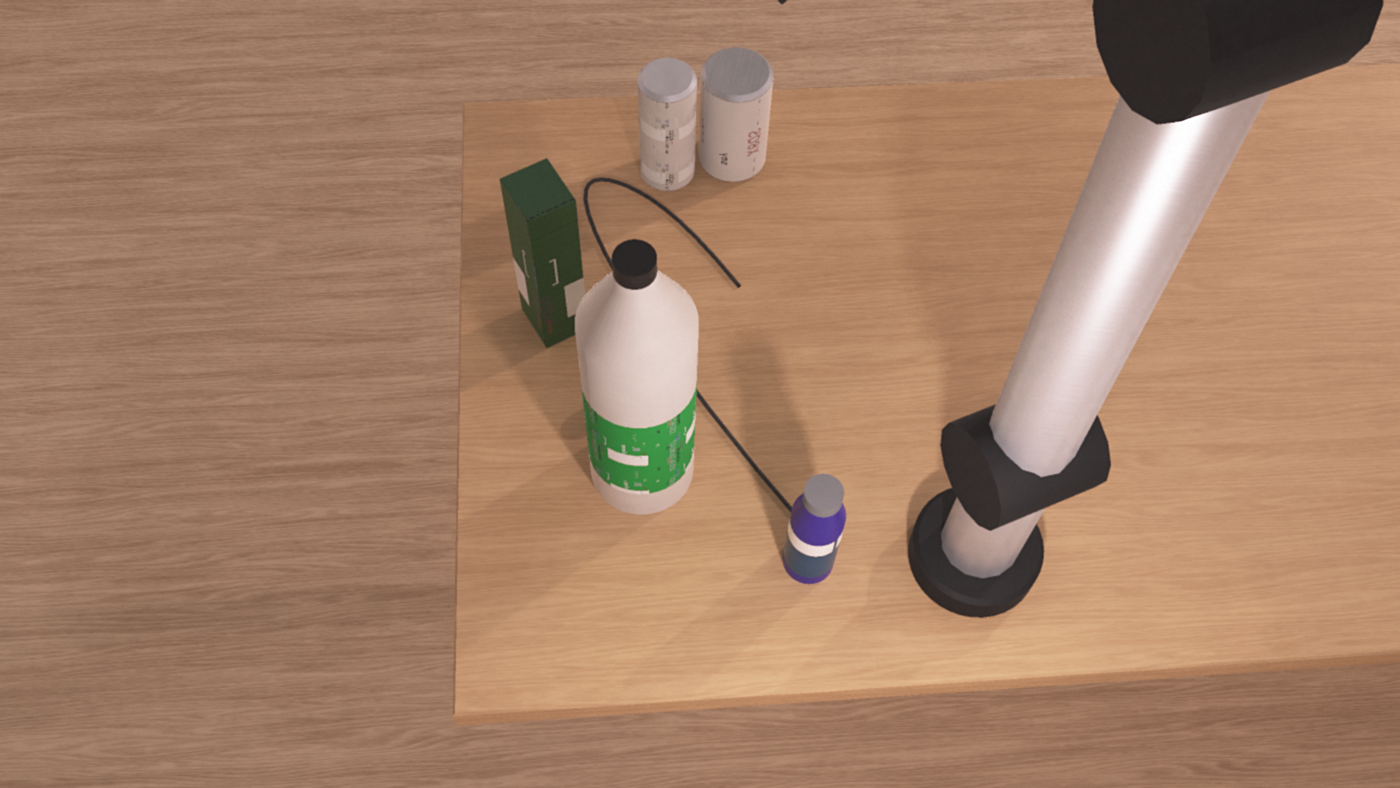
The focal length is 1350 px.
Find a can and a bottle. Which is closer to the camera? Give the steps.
Can: at (734, 113), depth ≈ 122.1 cm
Bottle: at (638, 382), depth ≈ 94.2 cm
Comparison: 94.2 < 122.1
Closer to the camera: bottle
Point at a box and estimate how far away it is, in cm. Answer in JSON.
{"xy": [545, 249], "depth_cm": 109.1}
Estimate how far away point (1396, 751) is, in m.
1.660
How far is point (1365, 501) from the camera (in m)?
1.156
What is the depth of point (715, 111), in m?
1.228
